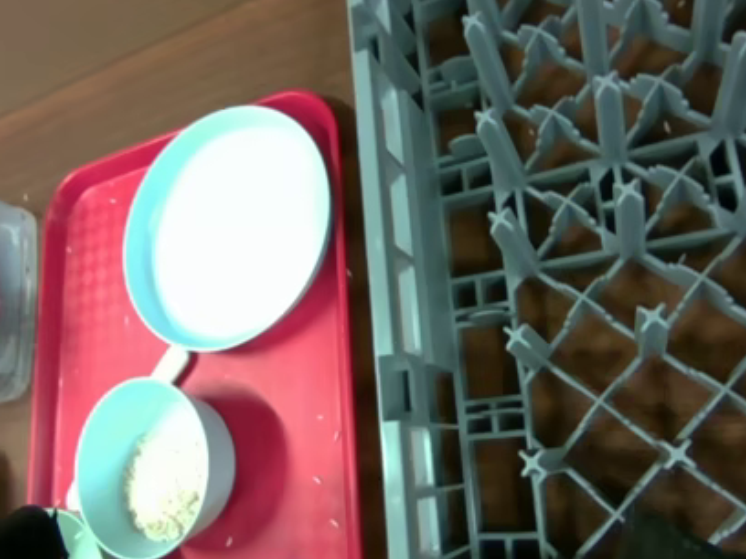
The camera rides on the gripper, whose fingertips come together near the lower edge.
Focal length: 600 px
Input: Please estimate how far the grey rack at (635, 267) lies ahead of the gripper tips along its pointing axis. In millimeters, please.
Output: 224 mm
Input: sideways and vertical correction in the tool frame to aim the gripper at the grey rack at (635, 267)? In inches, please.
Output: Right 6.1 in, down 1.3 in
